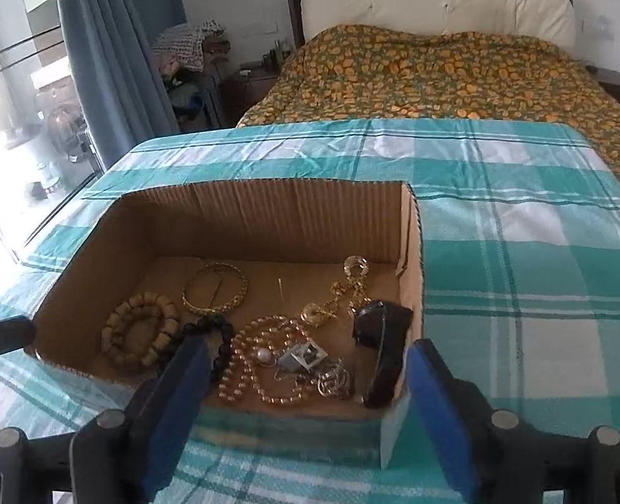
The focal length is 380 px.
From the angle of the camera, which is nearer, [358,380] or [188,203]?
[358,380]

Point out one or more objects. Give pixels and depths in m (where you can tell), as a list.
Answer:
- open cardboard box (251, 210): 0.343 m
- orange-flowered cover (436, 74): 1.623 m
- wooden bead bracelet (141, 321)
- pearl necklace (264, 358)
- gold bangle (215, 287)
- dark watch (385, 346): 0.236 m

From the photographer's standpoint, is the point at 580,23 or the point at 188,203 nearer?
the point at 188,203

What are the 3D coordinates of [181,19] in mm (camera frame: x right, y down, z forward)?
(-895, -1615, 2181)

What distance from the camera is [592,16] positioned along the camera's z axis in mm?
1522

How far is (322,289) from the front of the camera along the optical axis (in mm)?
342

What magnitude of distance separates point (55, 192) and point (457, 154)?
288.9 cm

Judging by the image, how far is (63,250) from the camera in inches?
18.57

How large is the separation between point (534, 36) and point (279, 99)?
152.7 centimetres

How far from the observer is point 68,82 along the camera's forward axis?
197.6cm

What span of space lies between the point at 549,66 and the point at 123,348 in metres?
2.15

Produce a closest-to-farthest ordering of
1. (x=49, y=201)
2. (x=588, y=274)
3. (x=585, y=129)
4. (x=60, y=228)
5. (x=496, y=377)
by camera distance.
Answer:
(x=496, y=377) → (x=588, y=274) → (x=60, y=228) → (x=585, y=129) → (x=49, y=201)

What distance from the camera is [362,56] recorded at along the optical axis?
1747mm

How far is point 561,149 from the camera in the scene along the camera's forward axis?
1.568 ft

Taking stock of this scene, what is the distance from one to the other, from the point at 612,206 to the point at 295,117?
1.28m

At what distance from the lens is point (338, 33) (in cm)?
181.3

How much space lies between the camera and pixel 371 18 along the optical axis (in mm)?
1829

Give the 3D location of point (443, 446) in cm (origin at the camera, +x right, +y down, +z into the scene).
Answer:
(3.3, 4.8, 8.0)
